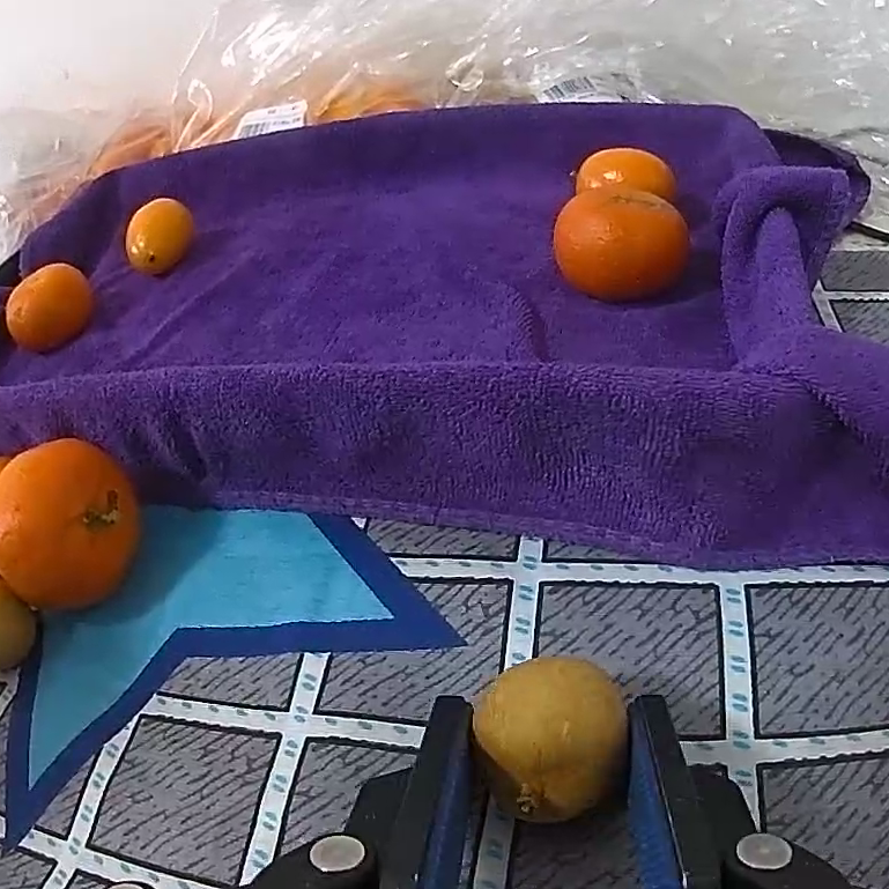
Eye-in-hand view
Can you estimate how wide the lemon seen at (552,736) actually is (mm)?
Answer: 24 millimetres
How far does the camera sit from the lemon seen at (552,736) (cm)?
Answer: 10.5 centimetres
